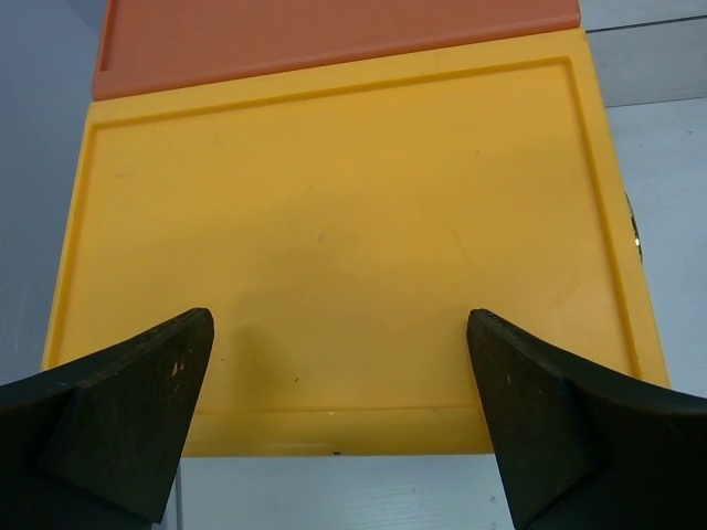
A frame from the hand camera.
how far do the fingers have to go forward to get to the yellow box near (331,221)
A: 1.7 inches B: 0.9 inches
A: 1.7 inches
